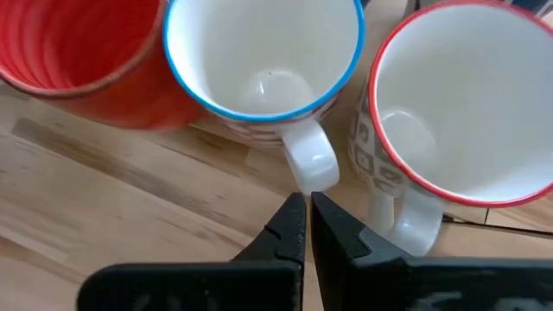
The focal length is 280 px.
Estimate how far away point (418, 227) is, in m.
0.113
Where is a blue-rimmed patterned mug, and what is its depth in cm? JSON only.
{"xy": [260, 86], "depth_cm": 21.3}
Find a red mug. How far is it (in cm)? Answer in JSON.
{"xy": [83, 60], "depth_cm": 17.3}
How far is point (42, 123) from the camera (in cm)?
27.8
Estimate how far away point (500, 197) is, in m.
0.104
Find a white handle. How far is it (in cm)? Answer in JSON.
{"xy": [308, 150], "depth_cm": 12.0}
